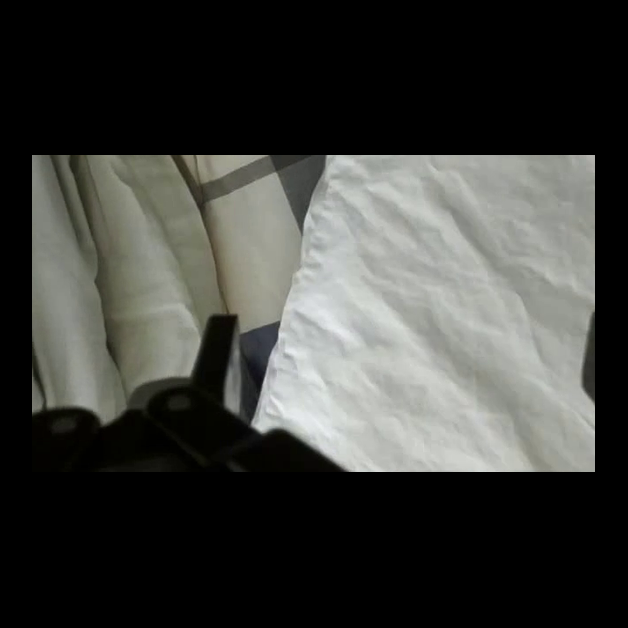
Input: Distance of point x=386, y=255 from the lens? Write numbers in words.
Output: Twenty-six centimetres.
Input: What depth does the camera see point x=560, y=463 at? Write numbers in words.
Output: Twenty-seven centimetres.
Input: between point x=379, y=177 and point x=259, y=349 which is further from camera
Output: Point x=259, y=349.
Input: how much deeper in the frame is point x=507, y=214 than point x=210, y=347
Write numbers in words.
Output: Eleven centimetres.
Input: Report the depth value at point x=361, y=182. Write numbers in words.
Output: Twenty-six centimetres.
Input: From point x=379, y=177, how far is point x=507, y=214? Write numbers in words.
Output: Five centimetres.
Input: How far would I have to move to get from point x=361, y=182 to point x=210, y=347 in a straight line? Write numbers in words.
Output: Fourteen centimetres.
